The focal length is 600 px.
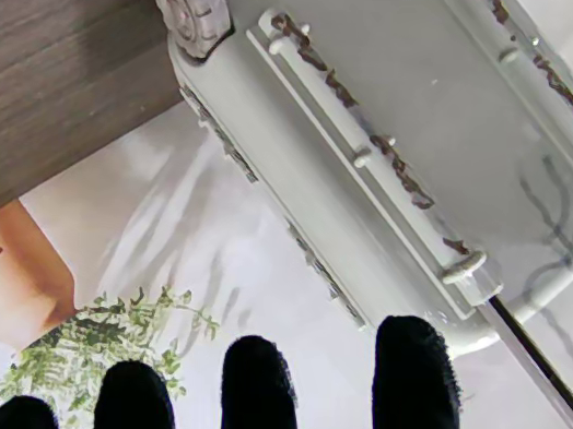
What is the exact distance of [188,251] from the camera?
0.52m

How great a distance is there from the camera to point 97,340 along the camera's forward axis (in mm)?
484

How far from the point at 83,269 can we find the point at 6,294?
68 mm

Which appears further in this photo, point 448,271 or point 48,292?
point 48,292

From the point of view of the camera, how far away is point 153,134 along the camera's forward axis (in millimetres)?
547

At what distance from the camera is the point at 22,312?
47.7 cm

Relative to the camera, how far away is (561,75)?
1.220ft

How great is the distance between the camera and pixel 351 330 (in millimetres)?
536

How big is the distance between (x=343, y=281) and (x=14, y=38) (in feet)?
0.75

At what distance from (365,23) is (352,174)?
0.286 ft

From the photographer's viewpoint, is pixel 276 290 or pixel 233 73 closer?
pixel 233 73

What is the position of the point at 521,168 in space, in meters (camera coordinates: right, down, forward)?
(0.128, -0.024, 0.350)

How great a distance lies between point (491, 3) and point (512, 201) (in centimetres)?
11.3

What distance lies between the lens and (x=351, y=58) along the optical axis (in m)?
0.34

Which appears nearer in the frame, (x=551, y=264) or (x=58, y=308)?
(x=551, y=264)

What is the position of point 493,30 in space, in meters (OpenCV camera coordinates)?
(0.115, -0.103, 0.364)

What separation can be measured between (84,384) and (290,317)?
0.611 feet

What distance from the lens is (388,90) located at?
1.126 ft

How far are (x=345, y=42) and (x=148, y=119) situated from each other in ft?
0.84

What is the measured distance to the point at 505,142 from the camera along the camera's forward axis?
13.84 inches

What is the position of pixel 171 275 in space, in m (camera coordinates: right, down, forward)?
(-0.102, 0.054, 0.513)
